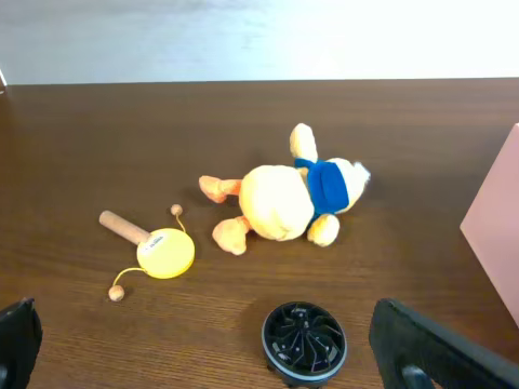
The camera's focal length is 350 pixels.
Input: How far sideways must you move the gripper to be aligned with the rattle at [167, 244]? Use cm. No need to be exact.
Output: 4 cm left, more or less.
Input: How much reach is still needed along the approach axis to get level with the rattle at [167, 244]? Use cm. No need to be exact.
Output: 19 cm forward.
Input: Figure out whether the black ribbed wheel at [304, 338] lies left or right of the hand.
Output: Right, that's it.
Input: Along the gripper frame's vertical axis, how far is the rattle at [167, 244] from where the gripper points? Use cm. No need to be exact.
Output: It's 10 cm down.
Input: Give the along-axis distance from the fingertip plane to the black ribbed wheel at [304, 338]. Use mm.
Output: 86 mm or so.
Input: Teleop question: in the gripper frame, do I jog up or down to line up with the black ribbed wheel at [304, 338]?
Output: Move down.
